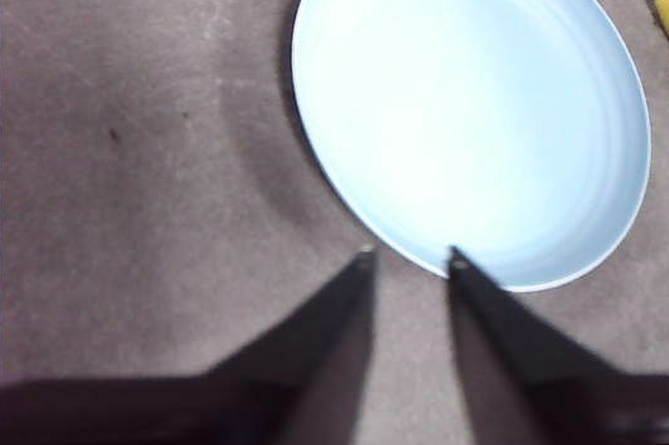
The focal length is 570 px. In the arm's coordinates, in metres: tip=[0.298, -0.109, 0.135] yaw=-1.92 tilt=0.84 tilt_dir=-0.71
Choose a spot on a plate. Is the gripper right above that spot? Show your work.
Plate: pixel (474, 110)
Going straight down, the gripper lands at: (301, 327)
Offset right in the picture ≈ 0.083 m
Offset up in the picture ≈ 0.112 m
Picture right, in the arm's axes = (cos(yaw), sin(yaw)) = (cos(-1.92), sin(-1.92)) = (-0.342, -0.940)
Picture up, in the arm's axes = (-sin(yaw), cos(yaw)) = (0.940, -0.342)
Move = offset right × picture right + offset up × picture up = 0.083 × (-0.342, -0.940) + 0.112 × (0.940, -0.342) = (0.077, -0.116) m
Goal = tip + move = (0.298, -0.109) + (0.077, -0.116) = (0.375, -0.225) m
Length of the move = √(0.077² + (-0.116)²) = 0.139 m
Lined up (within 0.02 m)? 0.139 ≥ 0.02, so no
